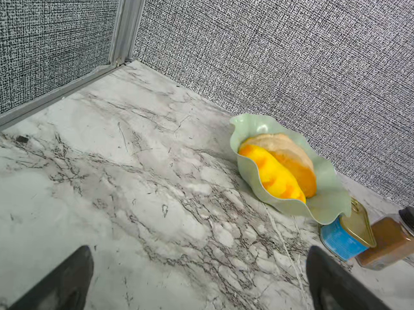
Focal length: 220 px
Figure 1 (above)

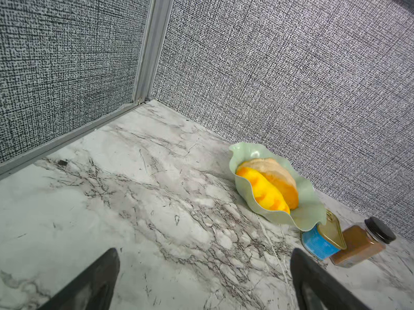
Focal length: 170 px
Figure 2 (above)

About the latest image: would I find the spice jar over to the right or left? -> right
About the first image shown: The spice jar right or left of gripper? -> right
